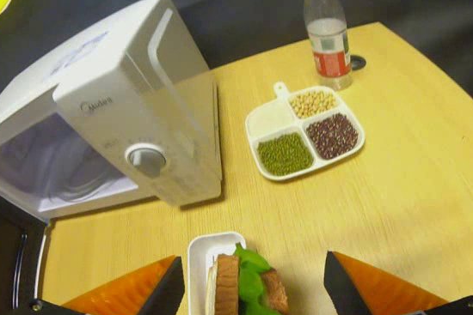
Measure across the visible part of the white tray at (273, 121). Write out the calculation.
Physical size ≈ 16.0 cm
Edges: (249, 143), (348, 107)
Size in the image = sqrt((348 - 249)^2 + (143 - 107)^2) = 105 px
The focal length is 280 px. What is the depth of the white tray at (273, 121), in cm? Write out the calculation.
Depth = focal length * physical size / size in the image = 280 * 16.0 / 105 = 42.7 cm
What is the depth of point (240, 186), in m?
0.38
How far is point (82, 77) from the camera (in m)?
0.20
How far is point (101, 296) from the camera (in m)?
0.09
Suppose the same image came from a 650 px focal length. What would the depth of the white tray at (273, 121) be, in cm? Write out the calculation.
Depth = focal length * physical size / size in the image = 650 * 16.0 / 105 = 99.0 cm
